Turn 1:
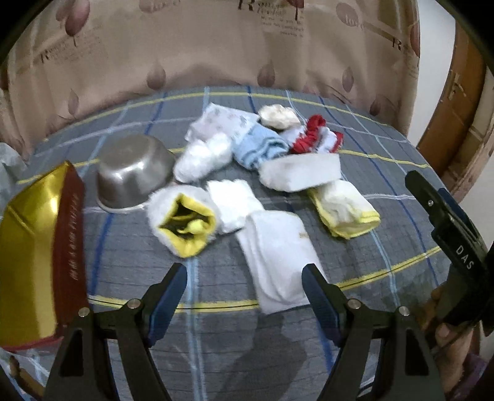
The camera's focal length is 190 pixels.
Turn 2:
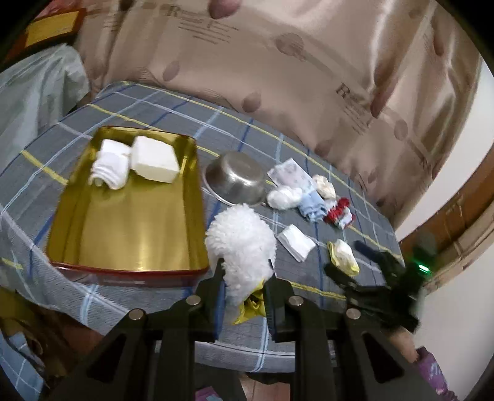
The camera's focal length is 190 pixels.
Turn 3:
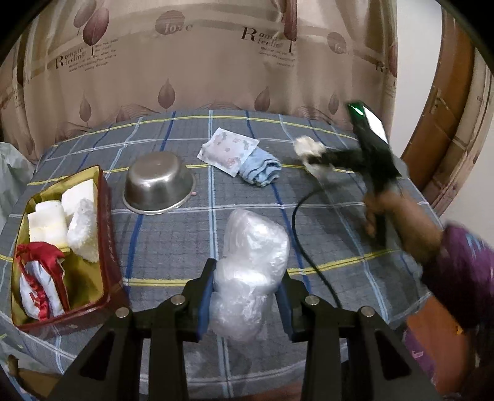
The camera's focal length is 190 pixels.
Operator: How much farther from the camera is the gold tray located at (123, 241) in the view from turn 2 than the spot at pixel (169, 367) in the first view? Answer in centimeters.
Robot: 9.5 cm
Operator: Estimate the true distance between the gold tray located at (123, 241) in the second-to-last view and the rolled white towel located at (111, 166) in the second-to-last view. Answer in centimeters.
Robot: approx. 10.4 cm
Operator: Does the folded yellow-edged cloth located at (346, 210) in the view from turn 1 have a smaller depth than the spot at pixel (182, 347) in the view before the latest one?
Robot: no
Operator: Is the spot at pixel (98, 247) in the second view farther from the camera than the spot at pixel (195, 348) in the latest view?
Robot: yes
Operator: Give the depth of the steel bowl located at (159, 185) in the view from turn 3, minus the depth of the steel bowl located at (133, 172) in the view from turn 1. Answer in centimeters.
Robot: 6.3 cm
